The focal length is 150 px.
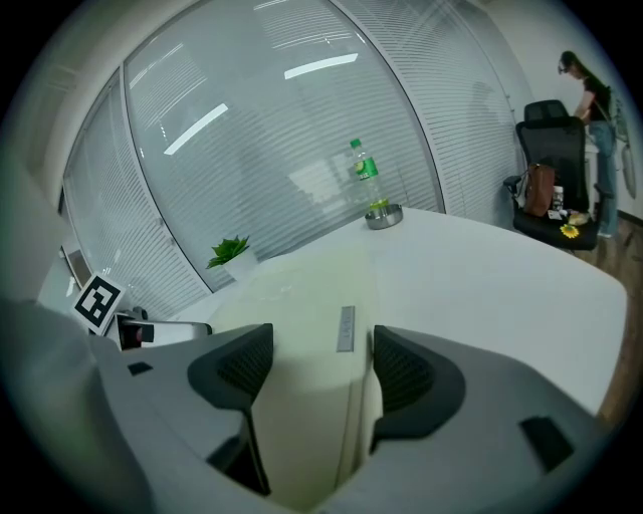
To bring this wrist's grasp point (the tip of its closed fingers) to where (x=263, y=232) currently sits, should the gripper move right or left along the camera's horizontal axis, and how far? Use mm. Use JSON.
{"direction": "left", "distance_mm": 206}

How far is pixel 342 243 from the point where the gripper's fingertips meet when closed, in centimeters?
29.5

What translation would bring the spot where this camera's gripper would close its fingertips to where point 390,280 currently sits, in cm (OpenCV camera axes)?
(9.9, -1.7, 8.7)

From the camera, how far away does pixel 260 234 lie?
1.737ft

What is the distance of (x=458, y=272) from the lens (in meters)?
0.14

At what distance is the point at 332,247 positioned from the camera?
1.295 ft

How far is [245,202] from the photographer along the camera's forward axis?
19.02 inches

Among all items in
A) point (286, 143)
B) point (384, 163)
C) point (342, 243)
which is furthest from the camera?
point (384, 163)

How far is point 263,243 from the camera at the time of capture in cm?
54.1

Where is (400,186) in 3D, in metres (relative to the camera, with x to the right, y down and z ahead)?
(0.302, -0.262, 0.518)

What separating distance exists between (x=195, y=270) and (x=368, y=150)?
2.680 feet

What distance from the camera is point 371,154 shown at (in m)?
0.47

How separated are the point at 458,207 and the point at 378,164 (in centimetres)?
44.2

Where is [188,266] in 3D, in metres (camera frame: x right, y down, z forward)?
(-0.552, 0.052, 0.504)

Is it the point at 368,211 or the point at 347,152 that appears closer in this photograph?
the point at 347,152

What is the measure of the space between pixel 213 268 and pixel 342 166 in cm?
63.0

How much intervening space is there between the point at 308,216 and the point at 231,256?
287 millimetres

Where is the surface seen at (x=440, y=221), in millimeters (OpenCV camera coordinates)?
(239, -66, 257)

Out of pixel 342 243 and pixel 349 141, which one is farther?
pixel 349 141

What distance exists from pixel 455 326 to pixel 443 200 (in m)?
0.64

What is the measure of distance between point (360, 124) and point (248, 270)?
0.60m

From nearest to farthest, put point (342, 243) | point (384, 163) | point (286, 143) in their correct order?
point (342, 243)
point (286, 143)
point (384, 163)

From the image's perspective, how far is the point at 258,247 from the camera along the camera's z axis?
1.782ft

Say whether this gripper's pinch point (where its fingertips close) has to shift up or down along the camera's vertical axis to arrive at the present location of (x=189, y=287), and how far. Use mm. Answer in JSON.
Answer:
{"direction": "down", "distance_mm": 97}

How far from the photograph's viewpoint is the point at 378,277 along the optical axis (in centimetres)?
21.0

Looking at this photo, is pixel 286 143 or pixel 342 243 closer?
pixel 342 243

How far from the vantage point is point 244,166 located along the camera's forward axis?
43.9 cm
